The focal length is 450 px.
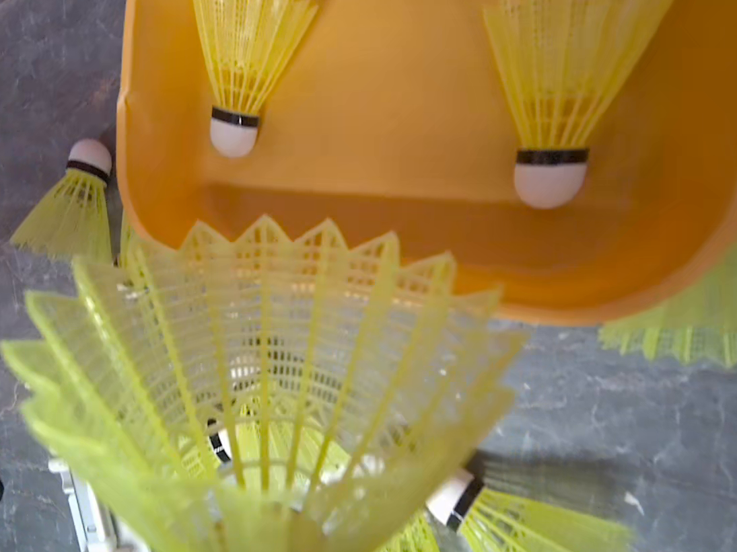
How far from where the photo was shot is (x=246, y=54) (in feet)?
0.734

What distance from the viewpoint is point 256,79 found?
0.233 metres

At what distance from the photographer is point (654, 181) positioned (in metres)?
0.224

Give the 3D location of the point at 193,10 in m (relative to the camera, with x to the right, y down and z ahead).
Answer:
(-0.095, -0.133, 0.240)

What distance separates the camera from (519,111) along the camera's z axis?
0.710 ft

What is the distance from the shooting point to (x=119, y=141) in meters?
0.210

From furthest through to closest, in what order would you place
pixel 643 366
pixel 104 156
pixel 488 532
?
pixel 104 156 > pixel 643 366 > pixel 488 532

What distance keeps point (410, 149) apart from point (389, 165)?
0.012 meters

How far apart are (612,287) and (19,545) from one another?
0.439 metres

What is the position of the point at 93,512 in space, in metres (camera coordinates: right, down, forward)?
(-0.184, 0.149, 0.262)

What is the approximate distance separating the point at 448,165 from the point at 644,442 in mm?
149

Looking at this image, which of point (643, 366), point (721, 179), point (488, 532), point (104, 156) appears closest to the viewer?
point (721, 179)

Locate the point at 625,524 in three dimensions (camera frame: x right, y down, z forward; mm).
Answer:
(116, 110, 237)

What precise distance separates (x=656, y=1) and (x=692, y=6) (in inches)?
1.36

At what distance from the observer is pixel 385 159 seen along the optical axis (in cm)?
25.1

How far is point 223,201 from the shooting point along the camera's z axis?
0.267 metres

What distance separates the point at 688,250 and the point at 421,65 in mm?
138

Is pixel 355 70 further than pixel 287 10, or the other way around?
pixel 355 70

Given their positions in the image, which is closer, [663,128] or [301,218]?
[663,128]

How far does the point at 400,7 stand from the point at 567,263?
0.142 meters

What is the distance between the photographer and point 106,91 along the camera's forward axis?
0.940ft

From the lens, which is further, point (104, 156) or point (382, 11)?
point (104, 156)

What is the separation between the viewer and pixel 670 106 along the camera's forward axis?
22.1 cm
